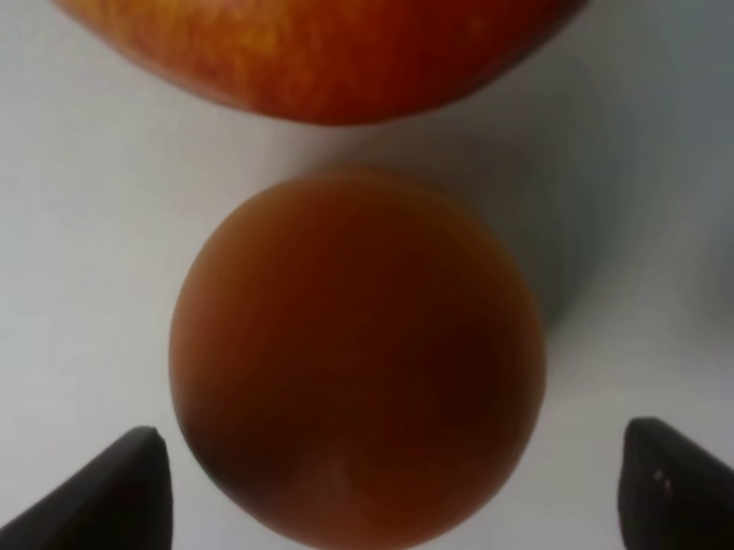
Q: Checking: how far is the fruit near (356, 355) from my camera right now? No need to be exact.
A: The fruit near (356, 355) sits about 106 millimeters away.
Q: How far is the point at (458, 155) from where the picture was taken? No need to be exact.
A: Looks like 146 millimeters.
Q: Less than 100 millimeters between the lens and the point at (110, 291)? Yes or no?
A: no
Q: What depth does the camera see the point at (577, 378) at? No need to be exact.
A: Close to 163 millimeters.
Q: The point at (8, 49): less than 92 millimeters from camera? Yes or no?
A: no
